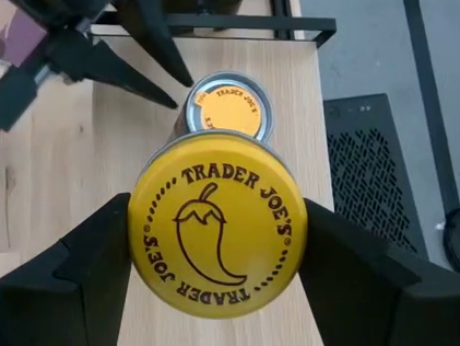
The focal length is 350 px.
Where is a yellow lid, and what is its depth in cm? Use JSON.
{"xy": [217, 215], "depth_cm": 8.8}
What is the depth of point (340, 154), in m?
0.657
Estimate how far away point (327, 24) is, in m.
0.280
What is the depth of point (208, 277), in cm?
9.2
